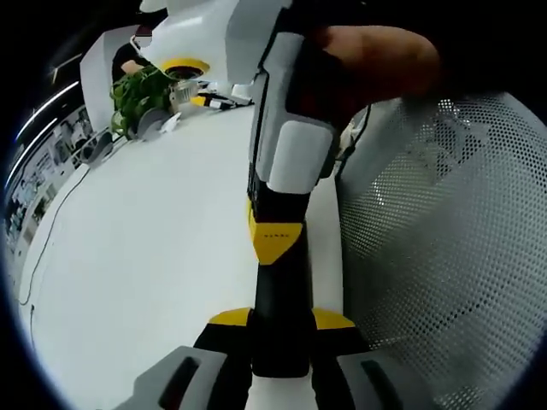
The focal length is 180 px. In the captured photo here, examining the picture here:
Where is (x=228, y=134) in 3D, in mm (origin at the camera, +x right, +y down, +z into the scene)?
(-109, -171, 322)

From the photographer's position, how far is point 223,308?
12.1 centimetres

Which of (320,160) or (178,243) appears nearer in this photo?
(320,160)

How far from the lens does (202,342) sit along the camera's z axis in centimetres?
6.5

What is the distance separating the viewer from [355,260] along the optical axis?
0.146 meters

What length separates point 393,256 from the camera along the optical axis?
107mm

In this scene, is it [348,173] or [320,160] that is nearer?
[320,160]

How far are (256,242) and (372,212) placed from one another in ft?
0.333

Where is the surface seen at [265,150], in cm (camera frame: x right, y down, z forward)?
(-0.7, -2.7, 6.8)

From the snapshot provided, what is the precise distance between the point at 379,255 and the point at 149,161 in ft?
1.354

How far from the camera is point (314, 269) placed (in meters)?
0.144

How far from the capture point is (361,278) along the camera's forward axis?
130 mm

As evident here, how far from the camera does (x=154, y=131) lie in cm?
37.6

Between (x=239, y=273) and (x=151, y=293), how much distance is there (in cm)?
8.9

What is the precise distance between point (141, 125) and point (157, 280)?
45.5 cm

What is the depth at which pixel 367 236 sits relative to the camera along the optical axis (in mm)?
140

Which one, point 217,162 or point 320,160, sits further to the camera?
point 217,162

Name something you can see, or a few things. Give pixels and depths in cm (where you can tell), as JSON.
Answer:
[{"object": "green plant", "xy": [142, 90]}, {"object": "thin cable", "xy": [51, 227]}, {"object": "white mesh chair", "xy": [445, 222]}, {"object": "white table", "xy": [154, 240], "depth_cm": 16.0}]
